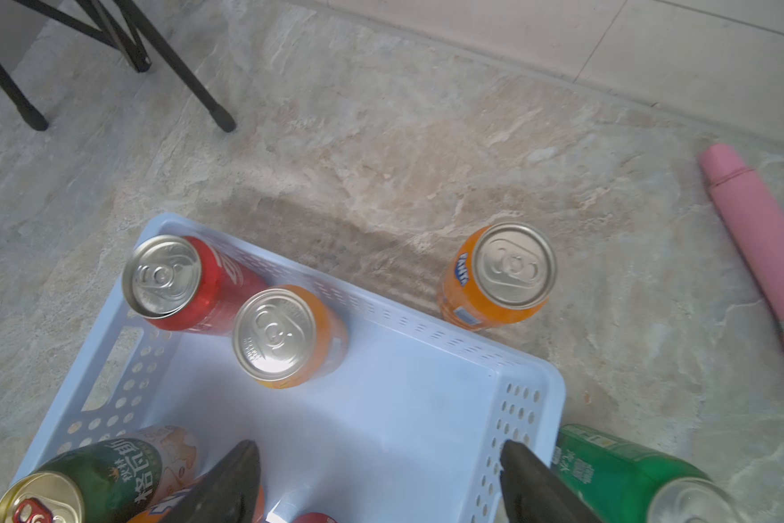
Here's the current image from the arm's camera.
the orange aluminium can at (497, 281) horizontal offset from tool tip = right by 75 mm
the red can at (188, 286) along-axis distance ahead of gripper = 117 mm
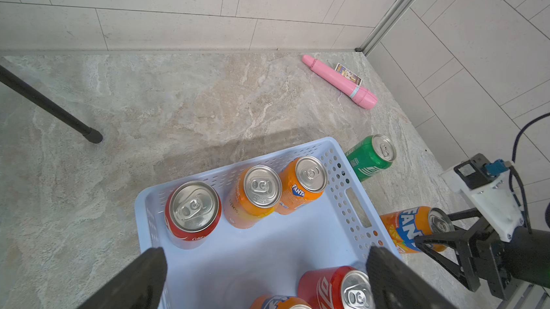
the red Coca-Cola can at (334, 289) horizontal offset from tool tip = right by 79 mm
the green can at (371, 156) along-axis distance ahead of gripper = 262 mm
